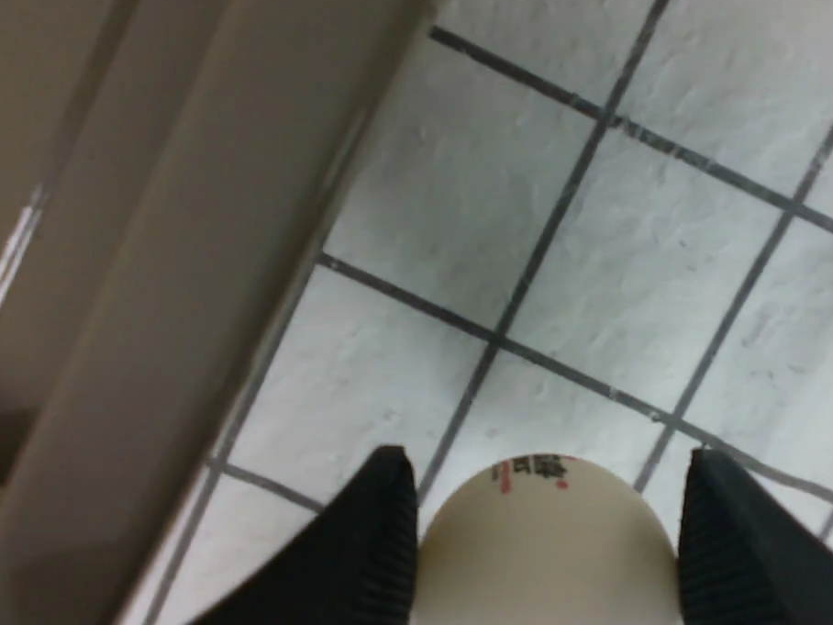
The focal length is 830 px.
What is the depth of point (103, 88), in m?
0.144
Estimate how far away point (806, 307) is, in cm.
15.5
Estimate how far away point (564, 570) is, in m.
0.096
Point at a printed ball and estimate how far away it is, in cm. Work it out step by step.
Position in the image: (547, 550)
Edges: (424, 539), (668, 539)
Size in the image = 668 - 424 = 244 px
Actual size ≈ 3.1 cm
Depth = focal length × actual size / size in the image = 830 × 3.1 / 244 = 10.5 cm
